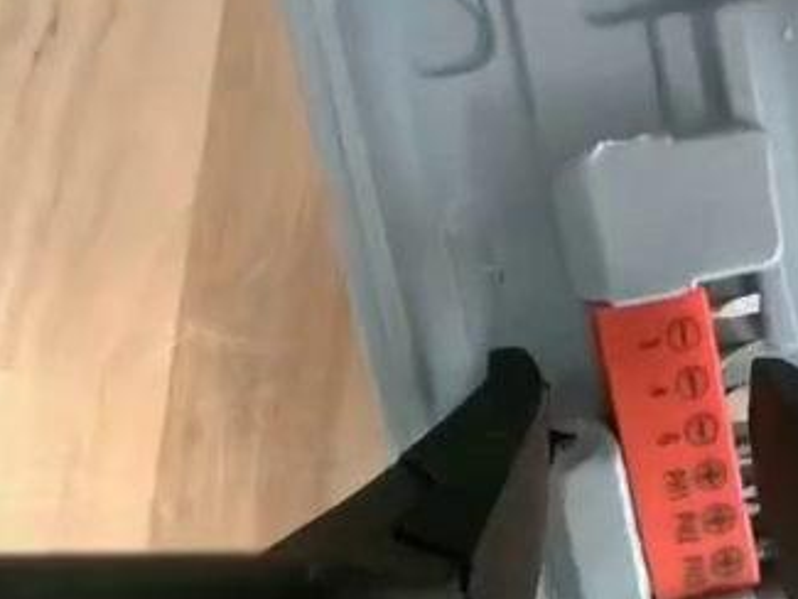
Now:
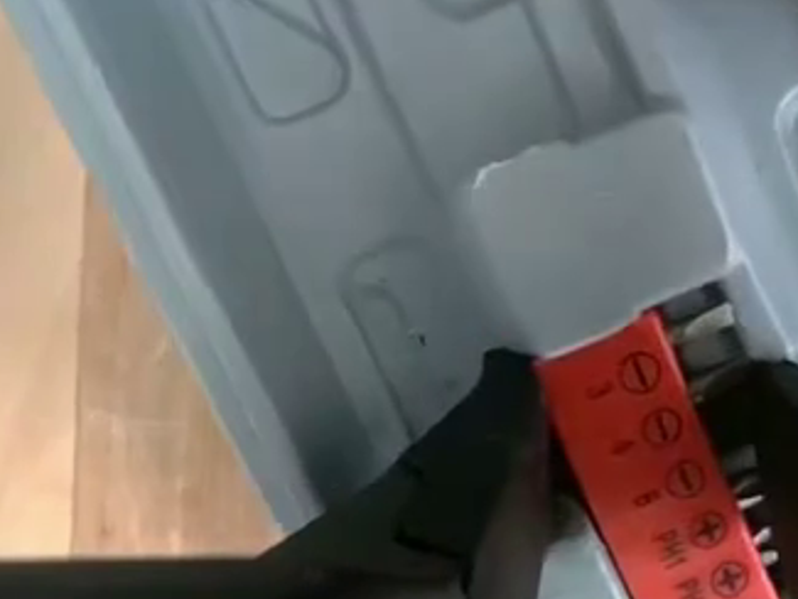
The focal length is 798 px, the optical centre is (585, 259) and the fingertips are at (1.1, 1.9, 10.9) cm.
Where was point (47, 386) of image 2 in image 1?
[154, 298]
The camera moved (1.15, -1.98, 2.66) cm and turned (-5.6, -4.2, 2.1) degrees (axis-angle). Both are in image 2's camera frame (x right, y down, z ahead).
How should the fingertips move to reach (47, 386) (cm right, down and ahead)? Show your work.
Match in image 1: (154, 298)
Lens distortion: small
Without the rotation = (154, 298) rotated by (5.6, 4.2, -2.1) degrees = (227, 234)
Parallax in x = 227 − 47 = 180 px
Pixels from centre = 227 − 585 = -358 px
Depth = (focal length × move right − pixels from centre × move ahead) / parallax = (798 × 1.15 − (-358) × 2.66) / 180 = (917.7 − (-952.28)) / 180 = 1869.98 / 180 = 10.4 cm
Right of the camera = (x − centre x) × depth / focal length = (47 − 585) × 10.4 / 798 = -7.0 cm
Down from the camera = (y − centre y) × depth / focal length = (386 − 259) × 10.4 / 798 = 1.7 cm
Offset = (right, down, depth) − fingertips = (-7.0, 1.7, 10.4) − (1.1, 1.9, 10.9) = (-8.1, -0.2, -0.5) cm
Between the fingers? no
